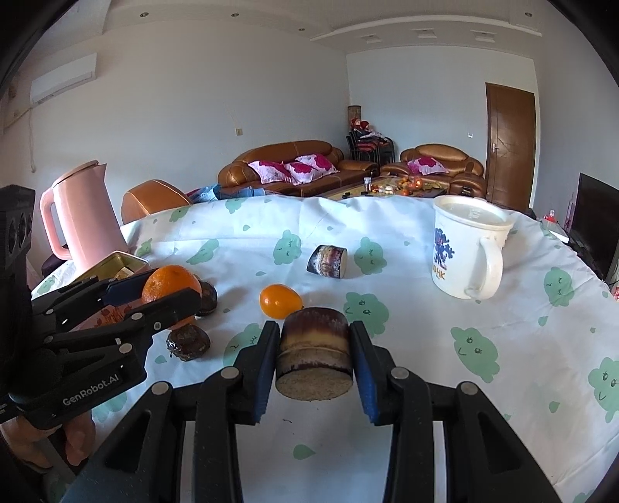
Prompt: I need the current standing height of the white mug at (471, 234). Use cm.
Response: 9.2 centimetres

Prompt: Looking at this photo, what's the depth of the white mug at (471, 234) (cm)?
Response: 18.7 centimetres

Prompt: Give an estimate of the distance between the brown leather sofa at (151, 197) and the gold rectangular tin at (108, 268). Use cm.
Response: 112.3 centimetres

